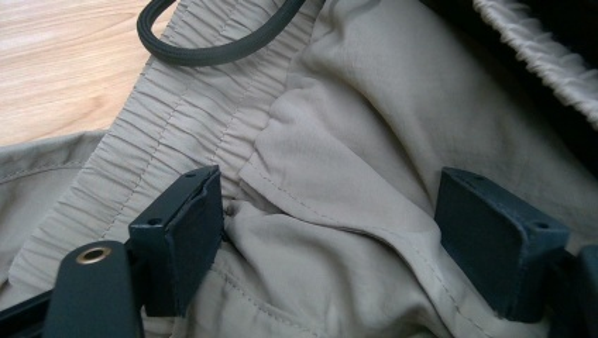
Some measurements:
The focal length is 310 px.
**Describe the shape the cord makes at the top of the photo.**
A curved loop

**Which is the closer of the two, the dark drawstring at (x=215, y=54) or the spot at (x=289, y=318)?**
The spot at (x=289, y=318).

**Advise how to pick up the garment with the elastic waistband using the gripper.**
Close the jaws on a raised fold of the fabric and lift it gently.

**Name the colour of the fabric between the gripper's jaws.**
Greyish beige

